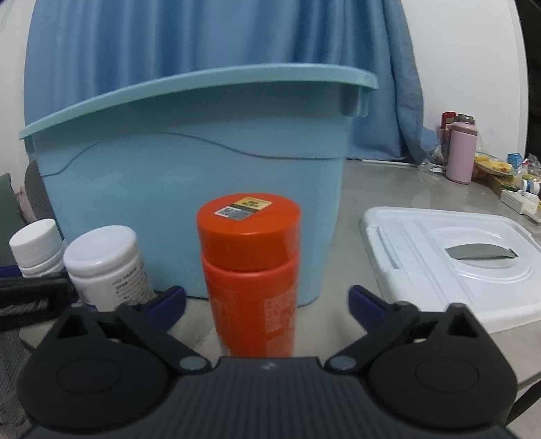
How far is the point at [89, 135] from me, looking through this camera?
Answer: Around 142 millimeters
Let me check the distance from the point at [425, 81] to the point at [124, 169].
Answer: Around 933 millimeters
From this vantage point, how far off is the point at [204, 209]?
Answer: Around 121 millimeters
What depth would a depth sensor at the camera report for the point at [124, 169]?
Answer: Around 154 millimeters
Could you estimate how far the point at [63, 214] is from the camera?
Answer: Around 187 millimeters
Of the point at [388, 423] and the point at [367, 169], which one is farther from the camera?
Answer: The point at [367, 169]
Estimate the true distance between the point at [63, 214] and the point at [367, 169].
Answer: Around 665 millimeters
